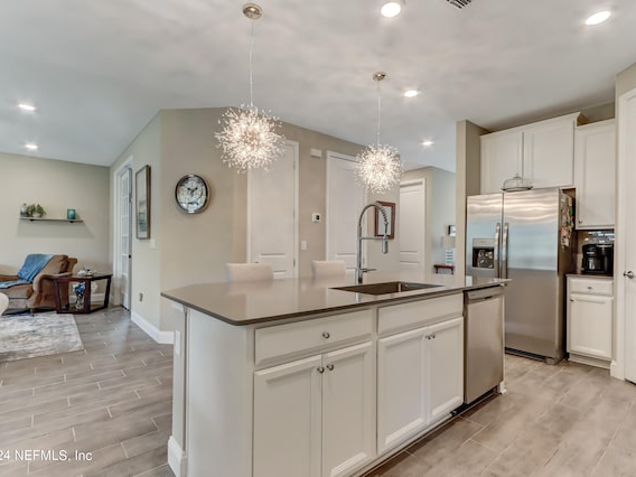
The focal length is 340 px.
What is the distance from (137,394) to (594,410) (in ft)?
11.2

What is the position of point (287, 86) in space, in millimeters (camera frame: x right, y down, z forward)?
(-305, -1525, 3400)

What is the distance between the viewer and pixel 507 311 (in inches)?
145

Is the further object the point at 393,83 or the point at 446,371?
the point at 393,83

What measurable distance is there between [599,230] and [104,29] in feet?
16.4

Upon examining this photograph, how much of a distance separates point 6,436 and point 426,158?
20.8 ft

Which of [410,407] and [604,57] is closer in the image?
[410,407]

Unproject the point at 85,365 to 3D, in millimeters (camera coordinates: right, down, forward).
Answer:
(-2233, 1225, 3319)

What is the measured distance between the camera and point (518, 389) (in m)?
2.76

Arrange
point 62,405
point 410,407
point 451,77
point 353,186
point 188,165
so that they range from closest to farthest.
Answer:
point 410,407
point 62,405
point 451,77
point 188,165
point 353,186

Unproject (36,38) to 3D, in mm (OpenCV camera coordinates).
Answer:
(-2157, -1534, 2657)

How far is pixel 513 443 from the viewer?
1974mm

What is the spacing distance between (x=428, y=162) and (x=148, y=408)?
19.9 ft

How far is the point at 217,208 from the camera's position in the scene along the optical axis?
401 cm

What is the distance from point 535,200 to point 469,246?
89 centimetres

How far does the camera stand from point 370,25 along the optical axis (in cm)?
242

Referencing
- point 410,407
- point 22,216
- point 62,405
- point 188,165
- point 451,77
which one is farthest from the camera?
point 22,216

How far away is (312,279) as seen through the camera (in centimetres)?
271

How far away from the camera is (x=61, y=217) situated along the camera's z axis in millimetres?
6749

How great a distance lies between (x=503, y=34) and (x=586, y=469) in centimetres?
286

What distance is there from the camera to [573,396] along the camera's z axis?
261 cm

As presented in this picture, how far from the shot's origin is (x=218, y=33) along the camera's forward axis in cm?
253

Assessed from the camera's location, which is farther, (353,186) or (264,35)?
(353,186)
